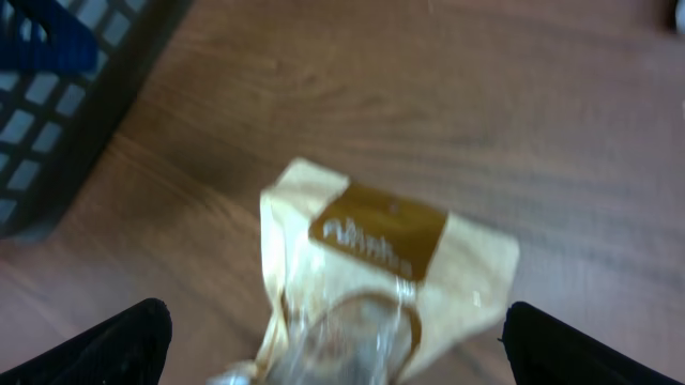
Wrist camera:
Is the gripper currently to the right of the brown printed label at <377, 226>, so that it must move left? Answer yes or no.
no

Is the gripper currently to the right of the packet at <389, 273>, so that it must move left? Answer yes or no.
no

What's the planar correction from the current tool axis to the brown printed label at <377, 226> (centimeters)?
right: 2.2 cm, then down: 3.5 cm

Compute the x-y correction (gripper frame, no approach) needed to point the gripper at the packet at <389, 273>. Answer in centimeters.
right: 2.7 cm, then down: 5.0 cm

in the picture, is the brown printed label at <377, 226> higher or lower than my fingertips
higher

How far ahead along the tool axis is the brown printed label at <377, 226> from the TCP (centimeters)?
11.0 cm

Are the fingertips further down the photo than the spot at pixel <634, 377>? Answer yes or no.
no

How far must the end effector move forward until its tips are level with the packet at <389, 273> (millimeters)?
84 mm

